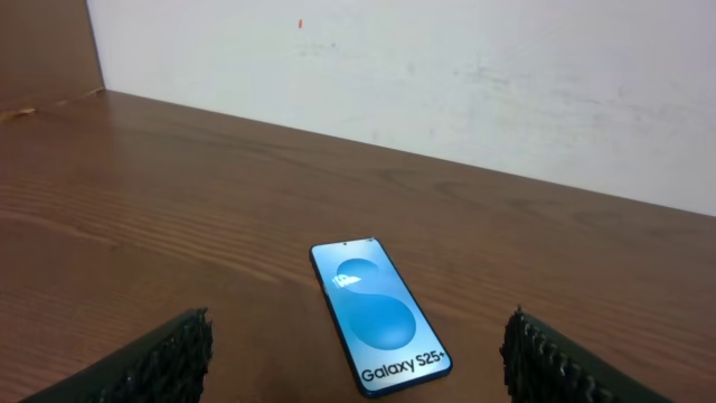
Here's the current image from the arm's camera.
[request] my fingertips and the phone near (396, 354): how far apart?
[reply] That's about 198 millimetres.
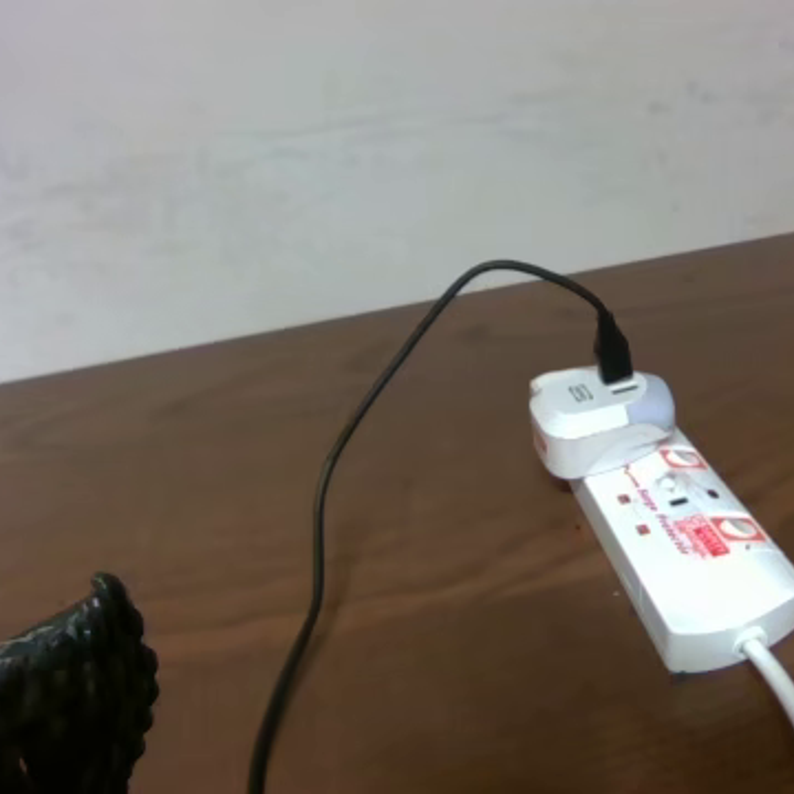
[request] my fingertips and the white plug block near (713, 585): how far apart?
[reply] That's about 210 millimetres.
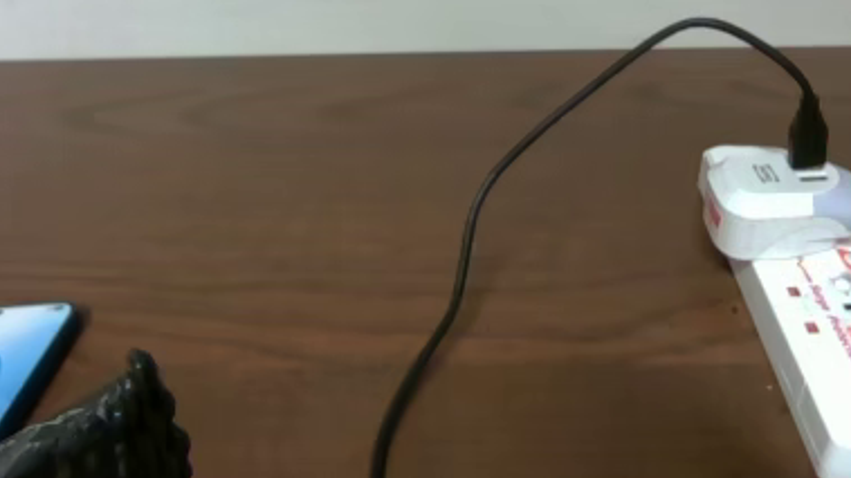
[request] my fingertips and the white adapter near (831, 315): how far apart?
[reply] That's about 253 millimetres.
